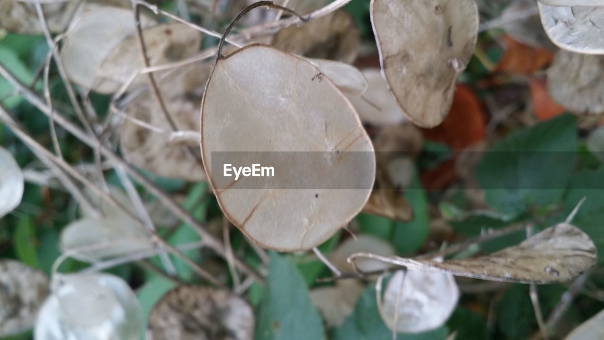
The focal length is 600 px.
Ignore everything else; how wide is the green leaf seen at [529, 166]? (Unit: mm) About 27 millimeters, judging by the image.
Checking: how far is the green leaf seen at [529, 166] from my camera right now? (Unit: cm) 20.1 centimeters, roughly.
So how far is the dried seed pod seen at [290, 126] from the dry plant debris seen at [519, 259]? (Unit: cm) Straight line: 5.6 centimeters.
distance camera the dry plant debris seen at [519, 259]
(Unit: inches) I'd estimate 5.0 inches.
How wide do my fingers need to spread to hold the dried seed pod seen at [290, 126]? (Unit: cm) Around 3.2 centimeters, I'd say.
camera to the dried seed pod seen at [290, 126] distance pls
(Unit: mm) 120 millimeters.
